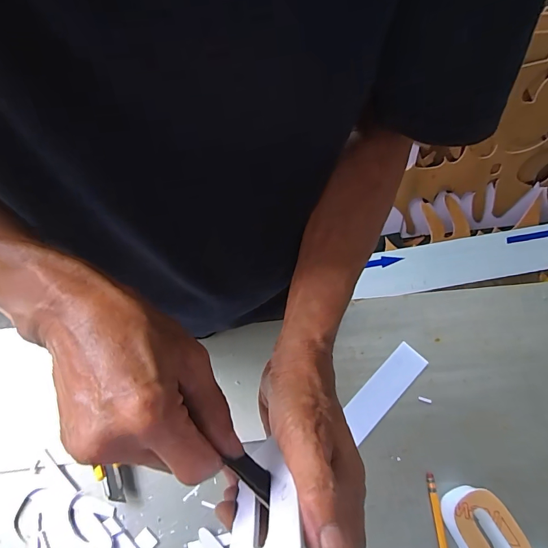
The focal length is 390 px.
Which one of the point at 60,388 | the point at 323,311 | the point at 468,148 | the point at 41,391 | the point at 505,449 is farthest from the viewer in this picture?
the point at 468,148

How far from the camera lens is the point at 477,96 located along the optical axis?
0.26 metres

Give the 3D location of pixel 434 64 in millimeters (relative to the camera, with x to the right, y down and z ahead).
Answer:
(111, -142, 276)

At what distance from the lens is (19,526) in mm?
403

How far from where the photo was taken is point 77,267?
0.721 ft

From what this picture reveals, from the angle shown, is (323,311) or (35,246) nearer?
(35,246)

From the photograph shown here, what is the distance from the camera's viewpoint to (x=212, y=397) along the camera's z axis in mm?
220

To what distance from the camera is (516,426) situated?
1.394 feet

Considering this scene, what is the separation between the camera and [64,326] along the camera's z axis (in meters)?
0.20

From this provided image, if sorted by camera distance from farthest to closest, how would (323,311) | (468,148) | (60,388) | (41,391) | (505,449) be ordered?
(468,148) > (41,391) > (505,449) > (323,311) > (60,388)

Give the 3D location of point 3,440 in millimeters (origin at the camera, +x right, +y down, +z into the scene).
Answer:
(-302, 189, 437)

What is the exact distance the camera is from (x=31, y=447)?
0.43 meters

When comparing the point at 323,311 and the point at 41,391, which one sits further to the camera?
the point at 41,391

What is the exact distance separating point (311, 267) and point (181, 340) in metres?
0.12

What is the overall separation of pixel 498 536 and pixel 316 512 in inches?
11.79

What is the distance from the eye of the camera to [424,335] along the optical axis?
47.2cm

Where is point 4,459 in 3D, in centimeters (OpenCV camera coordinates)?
(-29.5, 20.6, 42.8)

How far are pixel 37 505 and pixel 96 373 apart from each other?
344mm

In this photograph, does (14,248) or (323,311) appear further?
(323,311)

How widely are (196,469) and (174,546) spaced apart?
0.28 meters

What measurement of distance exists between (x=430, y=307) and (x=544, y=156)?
1009 millimetres

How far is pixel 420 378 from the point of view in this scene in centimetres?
44.9

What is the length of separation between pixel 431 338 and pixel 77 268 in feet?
1.32
